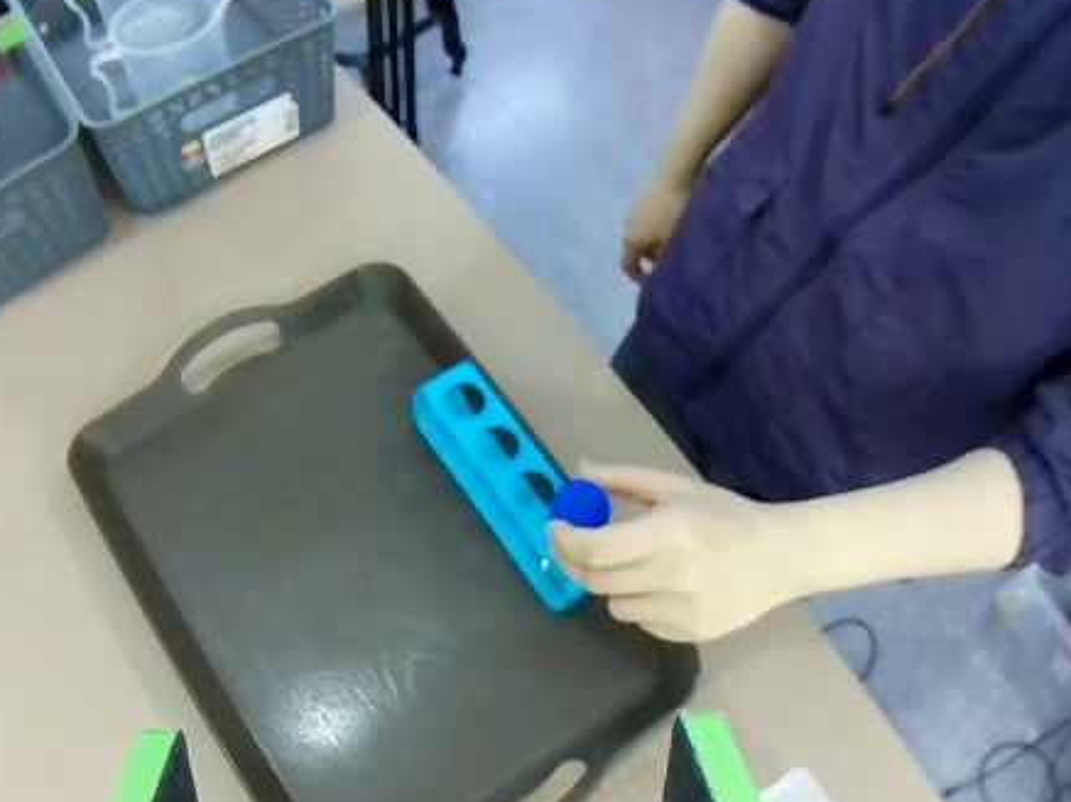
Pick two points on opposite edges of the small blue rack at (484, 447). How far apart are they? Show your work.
Real span ≈ 5.9 cm
Opposite edges: (478, 509), (548, 458)
Apparent span = √((548 - 478)² + (509 - 458)²) = 87 px
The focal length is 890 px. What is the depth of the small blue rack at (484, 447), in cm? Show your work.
Distance from the camera = focal length · real span / apparent span = 890 · 5.9 / 87 = 60.4 cm
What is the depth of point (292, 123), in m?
0.714
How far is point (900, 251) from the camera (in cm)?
48.0
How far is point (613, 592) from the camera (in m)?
0.466
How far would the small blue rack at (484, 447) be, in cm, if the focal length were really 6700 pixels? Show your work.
Distance from the camera = focal length · real span / apparent span = 6700 · 5.9 / 87 = 454.4 cm
